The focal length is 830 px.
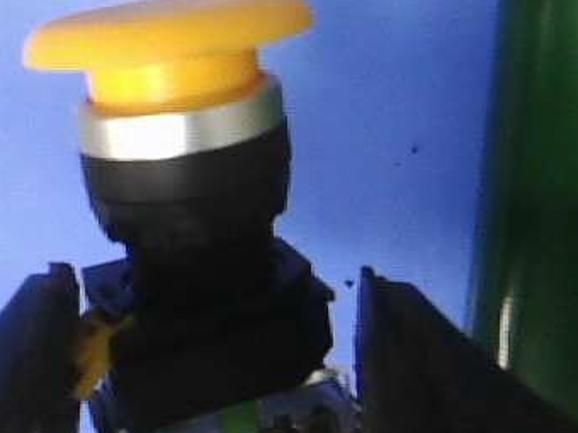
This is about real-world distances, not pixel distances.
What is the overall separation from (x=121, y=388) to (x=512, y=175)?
8.1cm

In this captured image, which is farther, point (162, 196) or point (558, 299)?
point (558, 299)

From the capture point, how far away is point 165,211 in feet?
0.354

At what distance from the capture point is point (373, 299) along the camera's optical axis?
11.7 centimetres

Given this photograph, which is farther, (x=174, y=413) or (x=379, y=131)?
(x=379, y=131)

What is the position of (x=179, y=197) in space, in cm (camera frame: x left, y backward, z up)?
(1.4, -10.7, 0.2)

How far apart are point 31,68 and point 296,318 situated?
0.373ft

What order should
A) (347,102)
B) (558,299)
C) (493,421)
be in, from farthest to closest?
1. (347,102)
2. (558,299)
3. (493,421)

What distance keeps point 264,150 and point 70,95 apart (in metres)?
0.103

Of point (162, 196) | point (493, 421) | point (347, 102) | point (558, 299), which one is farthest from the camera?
point (347, 102)

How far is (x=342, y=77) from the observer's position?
186mm

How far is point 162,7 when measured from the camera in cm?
10.8

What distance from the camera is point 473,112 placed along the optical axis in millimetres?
184

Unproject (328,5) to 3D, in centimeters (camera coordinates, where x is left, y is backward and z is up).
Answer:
(-0.9, -18.0, 4.6)

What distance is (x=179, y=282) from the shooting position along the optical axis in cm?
11.3

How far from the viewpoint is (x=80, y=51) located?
0.104m

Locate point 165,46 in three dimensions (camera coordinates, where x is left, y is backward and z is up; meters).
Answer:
(0.015, -0.102, 0.021)

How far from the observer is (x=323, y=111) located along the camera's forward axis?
0.190 meters

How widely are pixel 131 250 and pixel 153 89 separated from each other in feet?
0.077

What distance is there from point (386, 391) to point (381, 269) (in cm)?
9.5

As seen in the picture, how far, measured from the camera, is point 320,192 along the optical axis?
198 millimetres

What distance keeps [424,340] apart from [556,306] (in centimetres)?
6.3

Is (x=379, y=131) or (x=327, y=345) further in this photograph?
(x=379, y=131)
